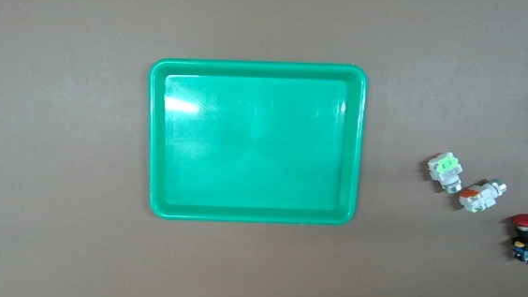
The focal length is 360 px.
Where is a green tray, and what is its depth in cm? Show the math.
Pixel: (256, 141)
Edges: (150, 138), (360, 145)
Size in pixels = √((360 - 150)² + (145 - 138)²) = 210 px
Real size ≈ 33.4 cm
Distance = focal length × real size / size in pixels = 360 × 33.4 / 210 = 57.3 cm
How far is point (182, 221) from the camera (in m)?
0.626
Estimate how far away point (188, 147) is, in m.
0.602
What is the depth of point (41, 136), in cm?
59.9
